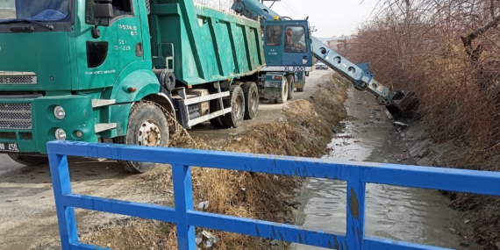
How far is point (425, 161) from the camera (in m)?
8.72
